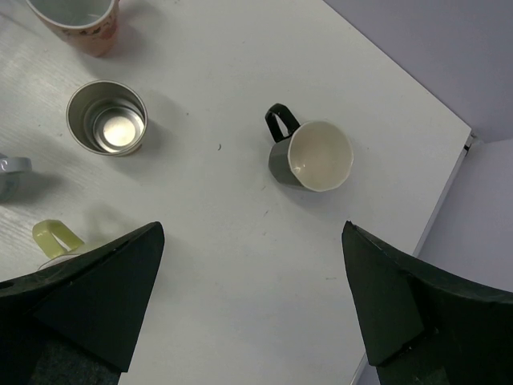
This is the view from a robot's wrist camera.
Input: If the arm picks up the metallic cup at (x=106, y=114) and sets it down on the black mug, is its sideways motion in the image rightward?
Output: yes
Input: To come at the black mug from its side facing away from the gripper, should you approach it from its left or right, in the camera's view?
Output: right
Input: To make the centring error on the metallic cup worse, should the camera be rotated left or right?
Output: right
